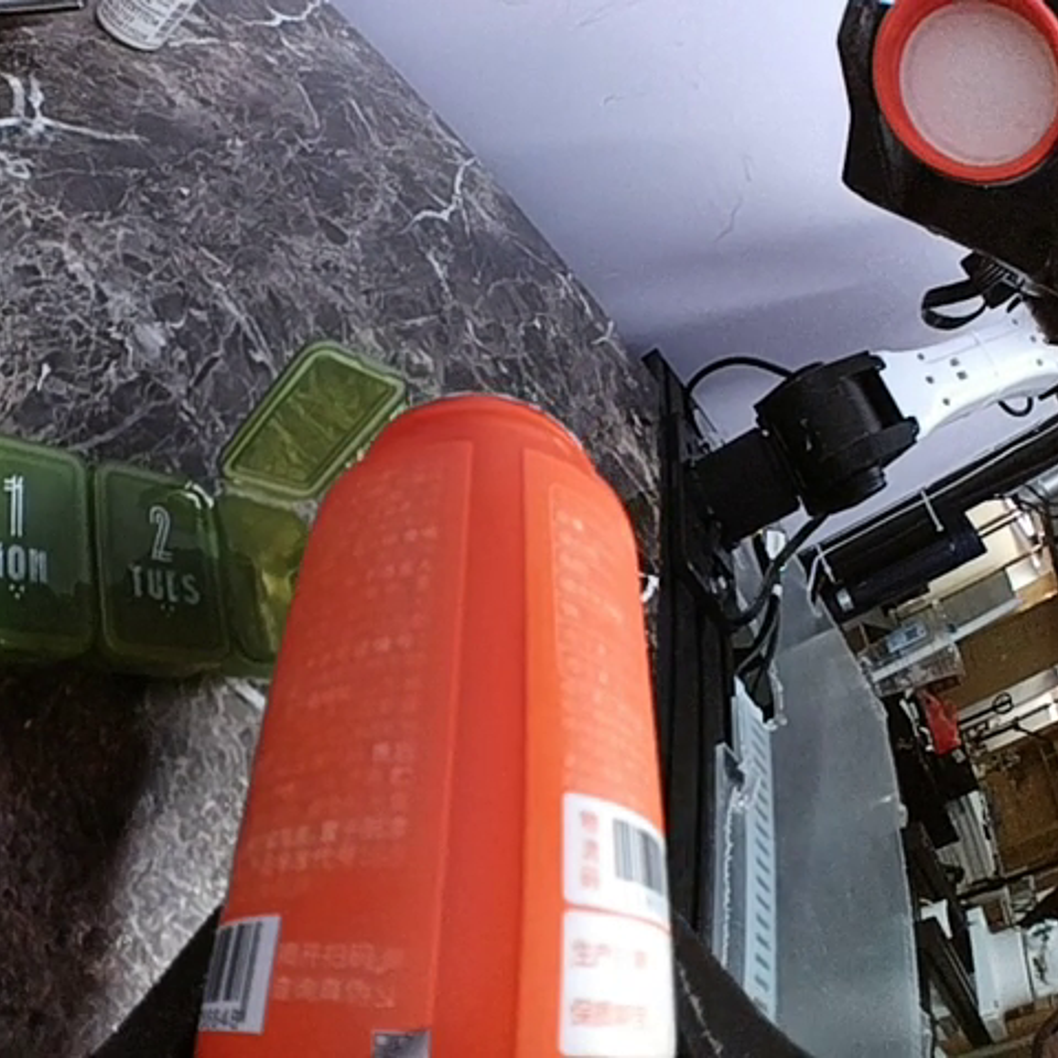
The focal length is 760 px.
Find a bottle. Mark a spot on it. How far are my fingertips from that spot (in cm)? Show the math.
Where the fingertips would meet: at (440, 933), depth ≈ 9.2 cm
Bottle: at (448, 882), depth ≈ 5.9 cm
Forward = object depth − fingertip depth = 5.9 − 9.2 = -3.3 cm
Right of the fingertips ≈ 0.0 cm
Down from the fingertips ≈ -2.4 cm
Straight-line distance = √(forward² + right² + down²) = √((-3.3)² + 0.0² + (-2.4)²) = 4.1 cm
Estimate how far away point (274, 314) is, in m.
0.244
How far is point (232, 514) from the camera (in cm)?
15.7
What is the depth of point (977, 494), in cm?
62.2
